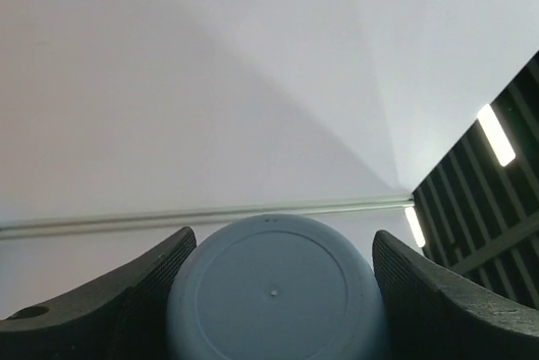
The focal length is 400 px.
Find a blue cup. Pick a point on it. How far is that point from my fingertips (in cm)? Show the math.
Where the fingertips would meet: pixel (282, 243), depth ≈ 14.9 cm
Blue cup: pixel (275, 317), depth ≈ 9.6 cm
Ahead = object depth − fingertip depth = 9.6 − 14.9 = -5.3 cm
Right of the fingertips ≈ -0.1 cm
Down from the fingertips ≈ 1.1 cm
Distance = √(ahead² + right² + down²) = √((-5.3)² + (-0.1)² + 1.1²) = 5.4 cm
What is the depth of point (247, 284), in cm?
10.1
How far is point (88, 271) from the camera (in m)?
0.813
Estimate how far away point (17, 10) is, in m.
0.415
